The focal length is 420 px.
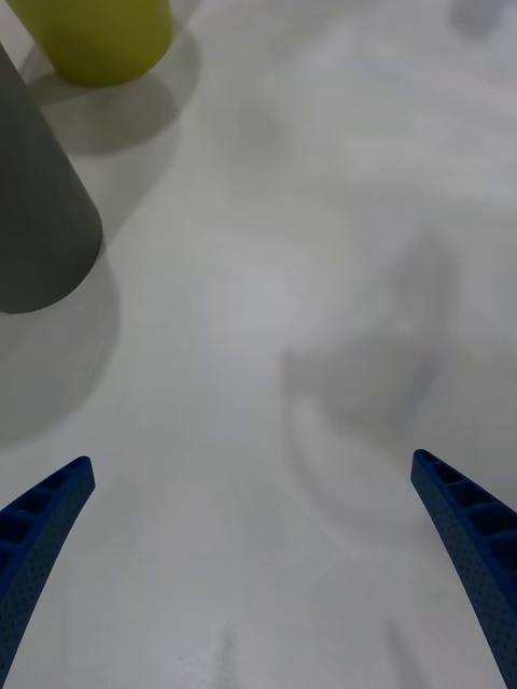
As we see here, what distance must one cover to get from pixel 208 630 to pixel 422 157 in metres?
0.462

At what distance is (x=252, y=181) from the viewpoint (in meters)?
0.429

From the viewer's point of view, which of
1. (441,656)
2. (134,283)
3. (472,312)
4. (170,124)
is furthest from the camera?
(170,124)

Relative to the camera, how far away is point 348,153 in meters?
0.428

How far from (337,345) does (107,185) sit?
0.293m

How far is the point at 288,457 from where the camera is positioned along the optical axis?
346 mm

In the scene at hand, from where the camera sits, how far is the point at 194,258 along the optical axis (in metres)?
0.409

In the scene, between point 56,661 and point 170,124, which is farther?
point 170,124

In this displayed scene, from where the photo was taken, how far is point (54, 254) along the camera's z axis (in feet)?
1.184

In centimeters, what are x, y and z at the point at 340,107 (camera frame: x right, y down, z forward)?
(8.9, -25.4, 44.6)

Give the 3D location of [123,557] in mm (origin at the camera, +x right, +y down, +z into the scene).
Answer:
(-107, 168, 336)

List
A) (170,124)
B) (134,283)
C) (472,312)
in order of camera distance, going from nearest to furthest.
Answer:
(472,312) < (134,283) < (170,124)

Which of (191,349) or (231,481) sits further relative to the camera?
(191,349)

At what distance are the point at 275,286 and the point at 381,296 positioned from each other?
9.7 cm

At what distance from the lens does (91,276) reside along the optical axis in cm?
41.4

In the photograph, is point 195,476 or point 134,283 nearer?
point 195,476

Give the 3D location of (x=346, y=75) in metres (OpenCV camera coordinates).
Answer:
(0.097, -0.295, 0.457)

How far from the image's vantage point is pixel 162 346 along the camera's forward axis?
385 millimetres

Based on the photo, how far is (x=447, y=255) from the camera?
386mm

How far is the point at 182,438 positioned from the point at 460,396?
0.234m

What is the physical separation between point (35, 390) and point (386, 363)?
0.315 meters

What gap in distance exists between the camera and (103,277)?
41.2 cm

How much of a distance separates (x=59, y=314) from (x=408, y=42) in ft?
1.557
